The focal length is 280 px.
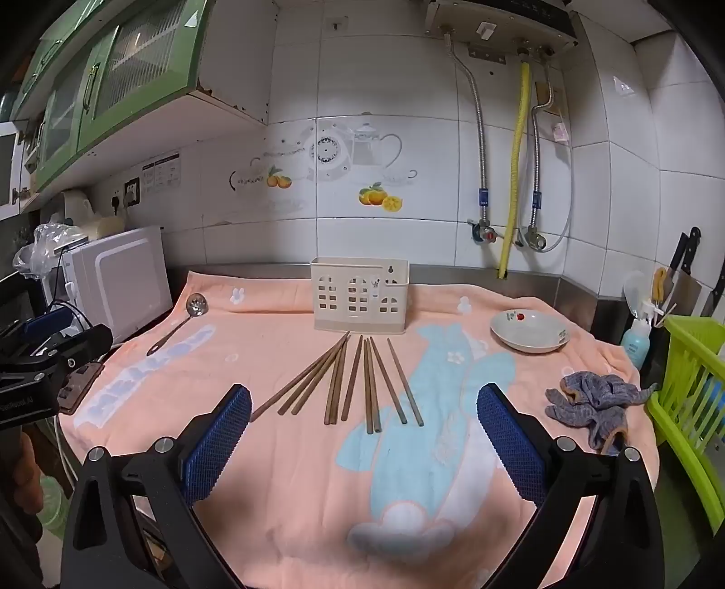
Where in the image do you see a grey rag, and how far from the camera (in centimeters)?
(589, 401), 29.2 centimeters

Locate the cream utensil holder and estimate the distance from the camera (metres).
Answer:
(359, 295), 0.539 metres

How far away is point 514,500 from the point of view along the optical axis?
20.7 centimetres

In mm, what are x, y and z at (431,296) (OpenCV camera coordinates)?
(161, -27, 633)

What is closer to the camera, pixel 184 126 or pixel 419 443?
pixel 419 443

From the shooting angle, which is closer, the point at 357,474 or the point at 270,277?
the point at 357,474

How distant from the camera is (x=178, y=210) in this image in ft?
2.08

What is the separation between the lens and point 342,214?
0.62 meters

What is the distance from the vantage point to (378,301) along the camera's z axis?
541 mm

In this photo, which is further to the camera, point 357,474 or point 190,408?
point 190,408

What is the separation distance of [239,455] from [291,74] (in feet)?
2.54

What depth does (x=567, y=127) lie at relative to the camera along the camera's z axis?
0.44 meters

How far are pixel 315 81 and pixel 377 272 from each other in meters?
0.49

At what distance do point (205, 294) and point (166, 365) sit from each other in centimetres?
28.8

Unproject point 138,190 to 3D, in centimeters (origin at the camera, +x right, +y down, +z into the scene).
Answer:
(-70.6, -37.2, 61.2)

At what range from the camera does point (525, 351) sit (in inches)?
18.42

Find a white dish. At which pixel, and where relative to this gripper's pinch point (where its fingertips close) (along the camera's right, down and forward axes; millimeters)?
(529,333), offset (366, 19, 401)

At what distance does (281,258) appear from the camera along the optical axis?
2.196 ft

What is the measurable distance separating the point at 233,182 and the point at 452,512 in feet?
2.53

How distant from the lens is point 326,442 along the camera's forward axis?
0.30 m
